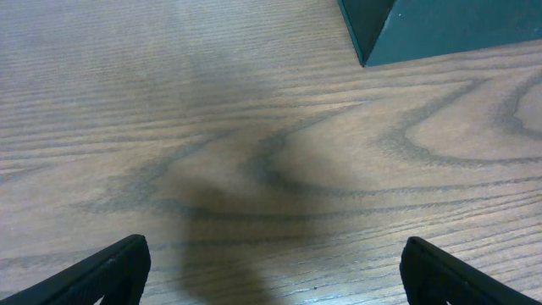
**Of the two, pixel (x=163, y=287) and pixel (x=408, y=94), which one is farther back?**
Checking pixel (x=163, y=287) against pixel (x=408, y=94), the farther from the camera turns out to be pixel (x=408, y=94).

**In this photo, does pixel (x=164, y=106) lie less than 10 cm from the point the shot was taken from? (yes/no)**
no

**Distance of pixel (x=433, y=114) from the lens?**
The depth of pixel (x=433, y=114) is 22.2 cm.

